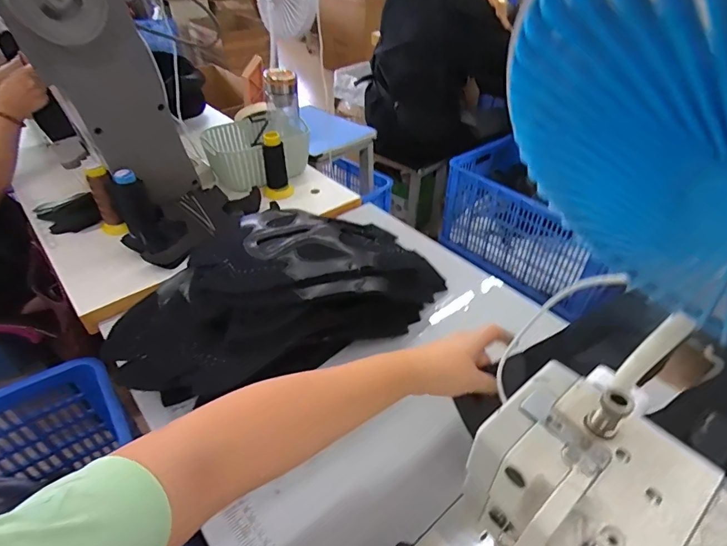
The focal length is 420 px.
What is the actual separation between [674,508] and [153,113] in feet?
2.858

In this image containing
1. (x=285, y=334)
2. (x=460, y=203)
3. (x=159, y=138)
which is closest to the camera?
(x=285, y=334)

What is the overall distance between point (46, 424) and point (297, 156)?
2.361 feet

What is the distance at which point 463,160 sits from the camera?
1401 mm

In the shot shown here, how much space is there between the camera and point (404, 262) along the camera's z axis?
24.98 inches

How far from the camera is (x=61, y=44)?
59.0cm

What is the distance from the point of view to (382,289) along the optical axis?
22.65 inches

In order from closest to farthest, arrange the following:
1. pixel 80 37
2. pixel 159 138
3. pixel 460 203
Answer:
pixel 80 37 < pixel 159 138 < pixel 460 203

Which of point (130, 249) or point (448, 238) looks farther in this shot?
point (448, 238)

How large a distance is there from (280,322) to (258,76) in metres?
0.677

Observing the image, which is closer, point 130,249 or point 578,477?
point 578,477

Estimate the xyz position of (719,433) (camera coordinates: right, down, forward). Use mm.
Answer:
(307, 138, 358)

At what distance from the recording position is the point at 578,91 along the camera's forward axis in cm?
12.6

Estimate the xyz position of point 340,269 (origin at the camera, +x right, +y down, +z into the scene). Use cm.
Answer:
(-3.0, -0.5, 55.5)

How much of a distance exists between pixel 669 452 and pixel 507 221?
120.3 centimetres

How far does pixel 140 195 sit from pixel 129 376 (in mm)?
340

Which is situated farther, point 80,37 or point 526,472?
point 80,37

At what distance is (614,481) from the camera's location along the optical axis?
0.229 metres

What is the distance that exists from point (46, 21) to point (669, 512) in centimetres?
77.1

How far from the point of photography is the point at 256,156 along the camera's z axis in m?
0.859

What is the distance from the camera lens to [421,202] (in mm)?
1984

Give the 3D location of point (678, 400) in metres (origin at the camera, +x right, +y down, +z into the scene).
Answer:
(0.290, 0.117, 0.383)

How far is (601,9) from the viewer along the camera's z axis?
0.104 m
